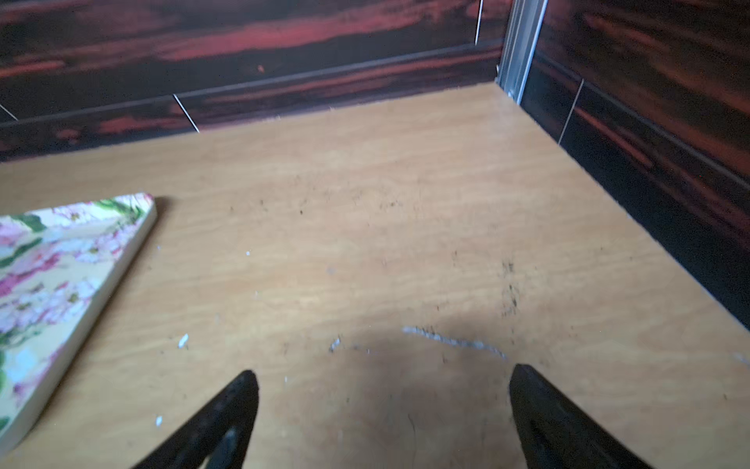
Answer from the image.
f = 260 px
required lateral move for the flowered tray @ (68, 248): left
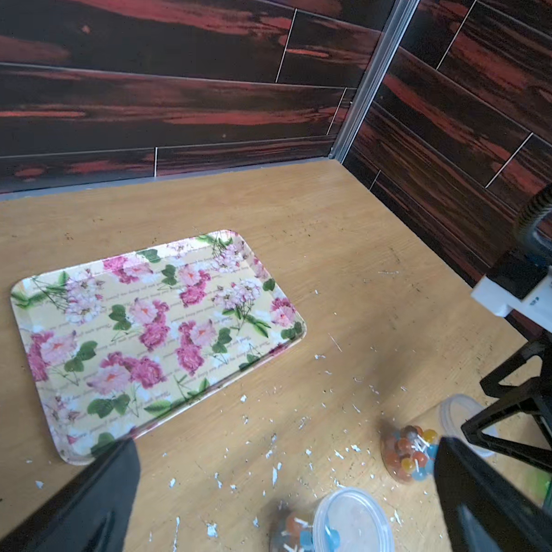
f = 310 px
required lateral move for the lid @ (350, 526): right
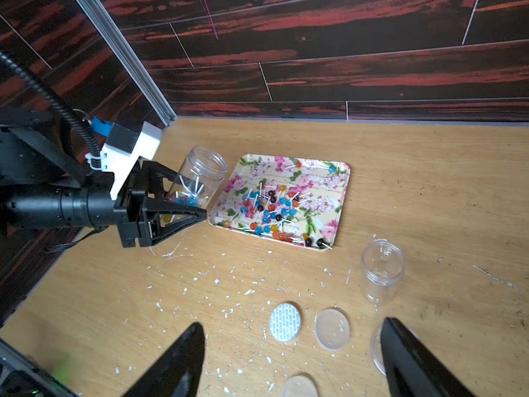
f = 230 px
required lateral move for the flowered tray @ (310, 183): right
